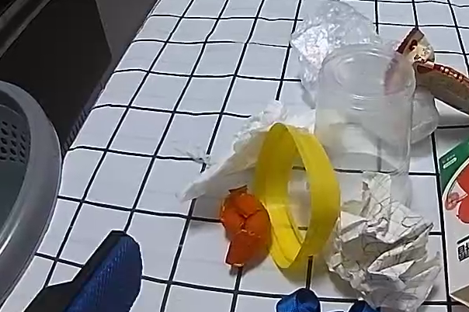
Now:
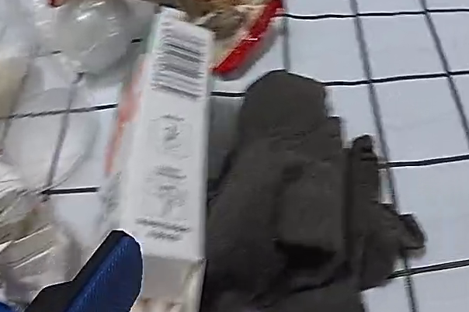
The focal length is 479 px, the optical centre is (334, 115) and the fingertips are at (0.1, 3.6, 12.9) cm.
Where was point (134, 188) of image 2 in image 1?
out of view
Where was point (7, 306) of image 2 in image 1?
out of view
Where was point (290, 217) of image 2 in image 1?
out of view
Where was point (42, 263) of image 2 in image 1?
[423, 279]
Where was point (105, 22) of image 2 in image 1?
[422, 110]
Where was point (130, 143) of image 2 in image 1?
out of view
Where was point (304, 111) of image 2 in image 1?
out of view
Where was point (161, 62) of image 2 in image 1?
out of view
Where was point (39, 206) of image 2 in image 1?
[427, 238]
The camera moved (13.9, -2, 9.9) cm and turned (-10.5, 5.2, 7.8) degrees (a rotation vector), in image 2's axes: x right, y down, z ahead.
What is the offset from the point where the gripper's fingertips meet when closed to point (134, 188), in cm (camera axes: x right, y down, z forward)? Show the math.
Match in image 1: out of view, so can't triangulate
Depth by eye ≈ 13.4 cm
Right of the camera ≈ -6.0 cm
Down from the camera ≈ 2.2 cm
Offset = (right, down, depth) - fingertips = (-6.0, 2.2, 13.4) - (0.1, 3.6, 12.9) = (-6.1, -1.4, 0.5) cm
Between the fingers? no
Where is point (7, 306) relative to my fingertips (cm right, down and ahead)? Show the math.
Match in image 1: out of view, so can't triangulate
Depth by eye ≈ 14.3 cm
Right of the camera ≈ -12.7 cm
Down from the camera ≈ 7.5 cm
Offset = (right, down, depth) - fingertips = (-12.7, 7.5, 14.3) - (0.1, 3.6, 12.9) = (-12.8, 3.9, 1.4) cm
Between the fingers? no
